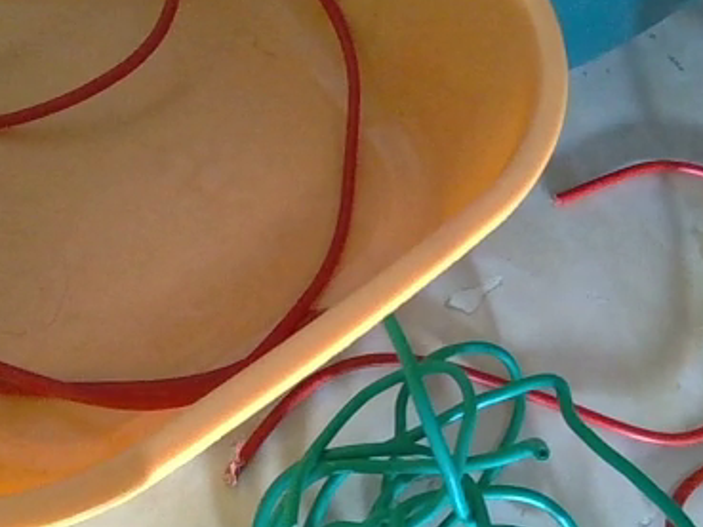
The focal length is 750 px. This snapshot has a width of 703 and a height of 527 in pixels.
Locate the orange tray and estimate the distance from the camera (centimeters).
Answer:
(540,61), 14.5 centimeters

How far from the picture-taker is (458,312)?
0.193m

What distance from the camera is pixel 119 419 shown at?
164mm

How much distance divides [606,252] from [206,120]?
0.376 feet

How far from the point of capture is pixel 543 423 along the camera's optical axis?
183mm

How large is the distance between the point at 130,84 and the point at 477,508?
139mm

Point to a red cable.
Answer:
(353, 136)

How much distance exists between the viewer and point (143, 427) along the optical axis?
0.162 m

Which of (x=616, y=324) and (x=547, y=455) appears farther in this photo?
(x=616, y=324)

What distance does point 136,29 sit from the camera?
210 millimetres

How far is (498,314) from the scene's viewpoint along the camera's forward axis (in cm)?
19.4

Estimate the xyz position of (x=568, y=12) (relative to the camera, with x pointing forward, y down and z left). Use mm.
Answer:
(179, -59, -52)

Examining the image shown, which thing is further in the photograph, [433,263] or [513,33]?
[513,33]

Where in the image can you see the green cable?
[427,480]

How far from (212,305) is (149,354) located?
1.9 centimetres

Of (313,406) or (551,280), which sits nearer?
(313,406)

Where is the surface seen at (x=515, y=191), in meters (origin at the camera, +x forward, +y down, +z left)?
(0.131, -0.013, -0.029)

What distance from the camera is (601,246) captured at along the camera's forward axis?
0.208m

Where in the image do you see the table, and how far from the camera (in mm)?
(675, 288), 205 mm

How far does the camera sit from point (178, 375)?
17.2 centimetres

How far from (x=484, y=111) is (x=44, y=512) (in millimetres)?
120
